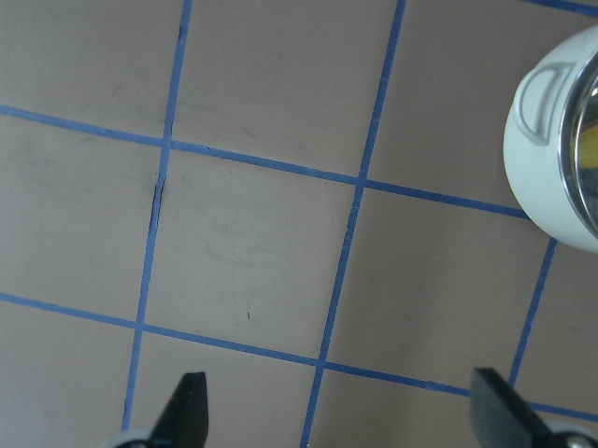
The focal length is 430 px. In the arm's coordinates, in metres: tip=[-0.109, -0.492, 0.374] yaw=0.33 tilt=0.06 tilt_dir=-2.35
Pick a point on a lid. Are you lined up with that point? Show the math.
Lid: at (580, 119)
Going straight down, the gripper lands at: (328, 232)
Offset right in the picture: about 0.217 m
Offset up in the picture: about 0.117 m
Picture right, in the arm's axes = (cos(yaw), sin(yaw)) = (cos(0.33), sin(0.33)) = (0.946, 0.324)
Picture up, in the arm's axes = (-sin(yaw), cos(yaw)) = (-0.324, 0.946)
Move = offset right * picture right + offset up * picture up = 0.217 * (0.946, 0.324) + 0.117 * (-0.324, 0.946) = (0.167, 0.181) m
New position = tip + move = (-0.109, -0.492) + (0.167, 0.181) = (0.058, -0.311) m
Length of the move = sqrt(0.167^2 + 0.181^2) = 0.246 m
Lined up (within 0.02 m)? 0.246 >= 0.02, so no
